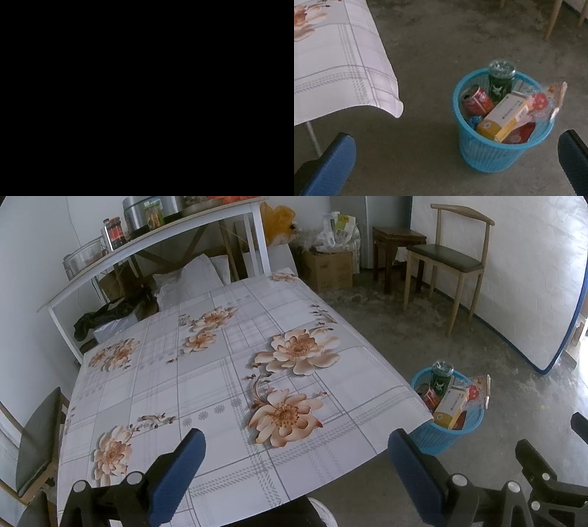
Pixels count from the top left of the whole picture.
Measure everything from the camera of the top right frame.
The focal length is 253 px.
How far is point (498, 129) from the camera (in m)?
0.527
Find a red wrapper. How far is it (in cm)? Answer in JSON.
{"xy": [553, 100], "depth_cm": 55.3}
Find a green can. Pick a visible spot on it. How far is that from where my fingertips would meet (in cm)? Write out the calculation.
Where the fingertips would meet: pixel (459, 136), depth: about 12.9 cm
Green can: pixel (501, 80), depth: about 60.2 cm
Forward = object depth - fingertip depth = 60.2 - 12.9 = 47.3 cm
Right of the fingertips: about 10.4 cm
Down from the fingertips: about -0.4 cm
Distance = sqrt(forward^2 + right^2 + down^2) = sqrt(47.3^2 + 10.4^2 + (-0.4)^2) = 48.4 cm
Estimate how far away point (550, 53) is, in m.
1.097
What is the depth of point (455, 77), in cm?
92.9
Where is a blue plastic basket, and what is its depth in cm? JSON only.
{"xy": [492, 157], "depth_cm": 56.6}
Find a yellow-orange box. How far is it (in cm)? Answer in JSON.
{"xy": [506, 116], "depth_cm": 54.3}
